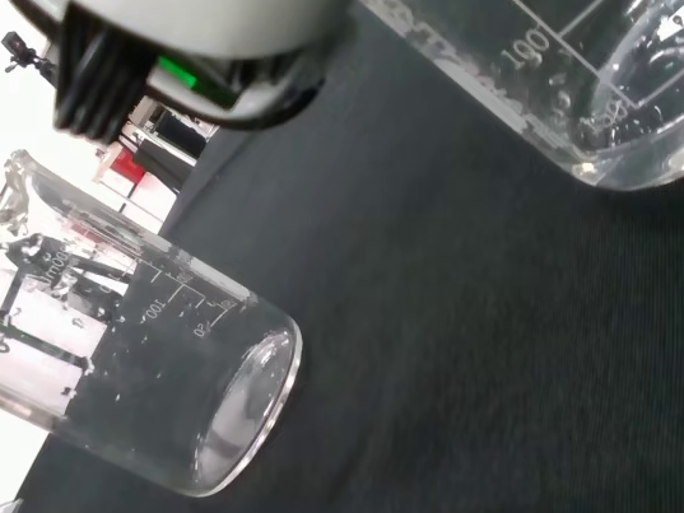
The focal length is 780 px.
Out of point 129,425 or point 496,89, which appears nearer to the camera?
point 496,89

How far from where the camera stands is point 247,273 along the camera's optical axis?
1.137 ft

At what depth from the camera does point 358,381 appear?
7.56 inches

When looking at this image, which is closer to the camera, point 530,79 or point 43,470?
point 530,79

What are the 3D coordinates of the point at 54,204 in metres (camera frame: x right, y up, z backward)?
(-0.074, 0.013, -0.205)

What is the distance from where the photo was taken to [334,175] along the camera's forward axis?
0.32 m

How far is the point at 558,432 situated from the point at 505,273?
4.7 centimetres

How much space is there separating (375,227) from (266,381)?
0.06 meters

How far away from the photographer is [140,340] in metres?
0.21

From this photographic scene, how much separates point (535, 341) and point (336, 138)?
0.22 metres

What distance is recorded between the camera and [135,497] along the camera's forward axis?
0.30 m

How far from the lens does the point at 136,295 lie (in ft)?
0.70

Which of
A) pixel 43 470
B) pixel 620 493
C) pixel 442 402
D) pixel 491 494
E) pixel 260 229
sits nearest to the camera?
pixel 620 493

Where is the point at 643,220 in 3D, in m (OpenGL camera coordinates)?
(0.052, 0.006, -0.133)

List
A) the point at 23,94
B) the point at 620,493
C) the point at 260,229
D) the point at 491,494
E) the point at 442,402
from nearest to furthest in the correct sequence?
the point at 620,493 → the point at 491,494 → the point at 442,402 → the point at 260,229 → the point at 23,94

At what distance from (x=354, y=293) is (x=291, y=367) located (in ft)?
0.10

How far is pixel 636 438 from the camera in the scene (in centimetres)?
10.8

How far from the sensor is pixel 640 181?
0.13 m

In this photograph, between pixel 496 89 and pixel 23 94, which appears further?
pixel 23 94

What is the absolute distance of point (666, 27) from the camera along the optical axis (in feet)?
0.36

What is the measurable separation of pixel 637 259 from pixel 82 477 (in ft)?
1.12

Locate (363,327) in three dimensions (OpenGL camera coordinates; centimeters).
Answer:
(0.6, -1.9, -20.7)

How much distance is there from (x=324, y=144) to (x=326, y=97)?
0.195 feet
